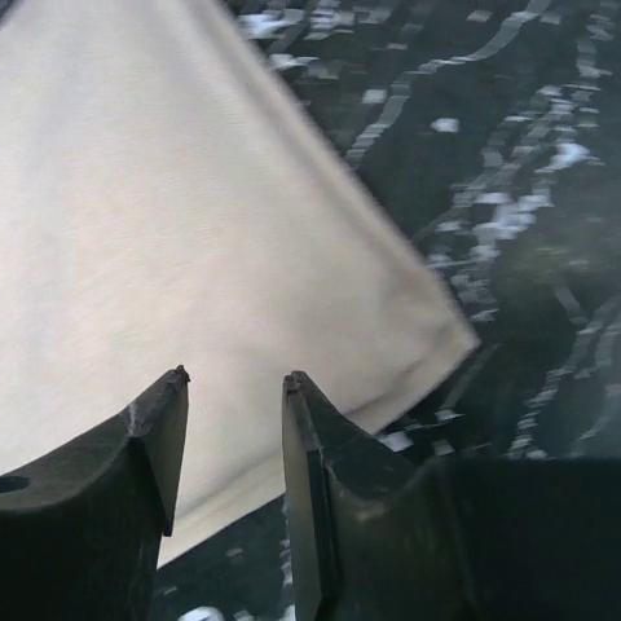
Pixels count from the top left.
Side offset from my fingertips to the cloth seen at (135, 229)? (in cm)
left 4.3 centimetres
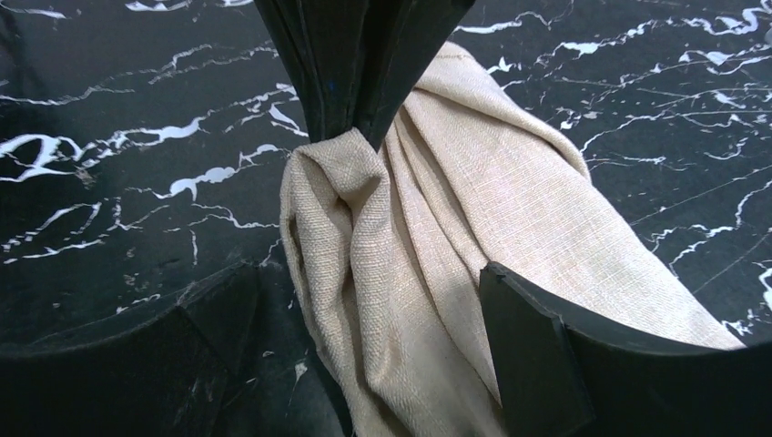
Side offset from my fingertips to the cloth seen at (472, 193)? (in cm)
right 4.7 centimetres
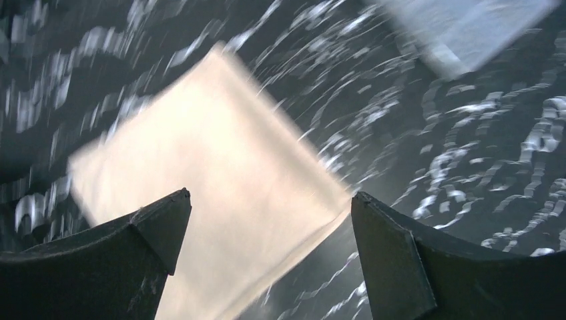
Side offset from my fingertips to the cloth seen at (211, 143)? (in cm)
left 7.6 centimetres
